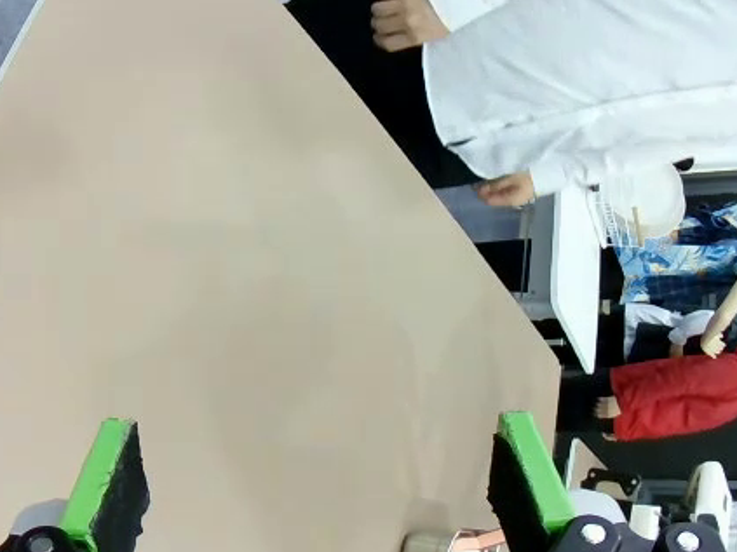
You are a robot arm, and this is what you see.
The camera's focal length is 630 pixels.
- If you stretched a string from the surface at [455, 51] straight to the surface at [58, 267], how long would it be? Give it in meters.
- About 0.541 m.
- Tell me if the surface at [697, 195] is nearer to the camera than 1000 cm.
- Yes.
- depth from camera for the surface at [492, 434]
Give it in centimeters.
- About 85.6 cm.
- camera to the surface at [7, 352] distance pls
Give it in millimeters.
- About 260 mm.
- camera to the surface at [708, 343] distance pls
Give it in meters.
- About 1.931 m.
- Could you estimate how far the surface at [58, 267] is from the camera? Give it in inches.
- About 11.3 in.
